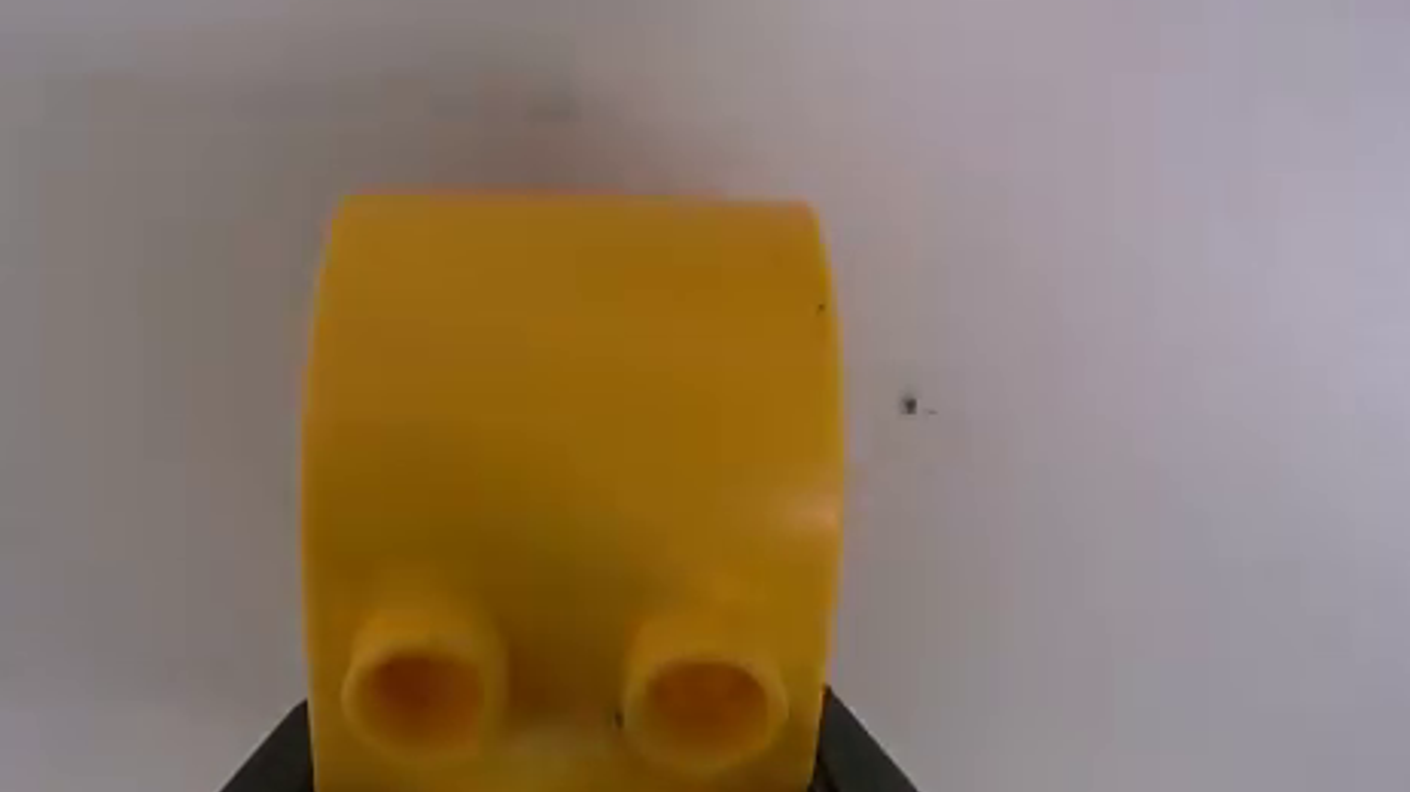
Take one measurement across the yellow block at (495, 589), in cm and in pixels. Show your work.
Physical size ≈ 2.9 cm
Edge pixels: (306, 583), (832, 600)
Size in the image = √((832 − 306)² + (600 − 583)²) = 526 px
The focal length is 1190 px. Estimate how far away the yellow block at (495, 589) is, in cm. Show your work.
Depth = focal length × physical size ÷ size in the image = 1190 × 2.9 ÷ 526 = 6.6 cm
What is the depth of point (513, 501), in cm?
6.4
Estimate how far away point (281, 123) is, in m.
0.093
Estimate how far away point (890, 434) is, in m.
0.103
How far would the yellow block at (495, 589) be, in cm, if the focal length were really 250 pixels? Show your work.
Depth = focal length × physical size ÷ size in the image = 250 × 2.9 ÷ 526 = 1.4 cm
